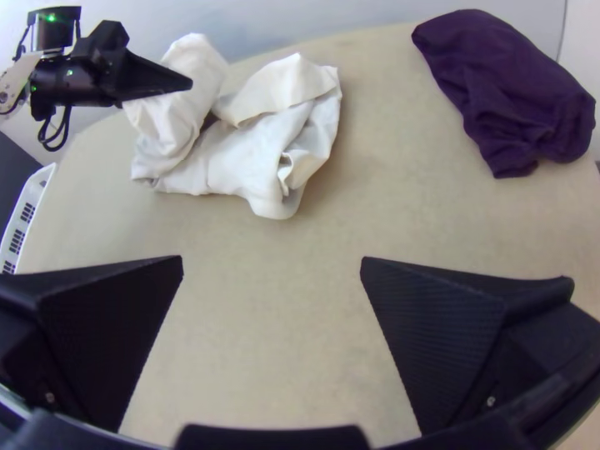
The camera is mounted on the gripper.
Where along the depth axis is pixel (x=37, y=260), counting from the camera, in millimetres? 487 millimetres.
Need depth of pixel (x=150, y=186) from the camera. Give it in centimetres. 40.3 centimetres.
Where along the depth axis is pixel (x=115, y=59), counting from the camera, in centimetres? 20.1 centimetres.
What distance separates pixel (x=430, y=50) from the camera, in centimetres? 30.9 centimetres.
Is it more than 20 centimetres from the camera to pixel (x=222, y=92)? Yes.
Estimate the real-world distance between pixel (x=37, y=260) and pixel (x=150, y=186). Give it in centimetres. 45.5 centimetres.
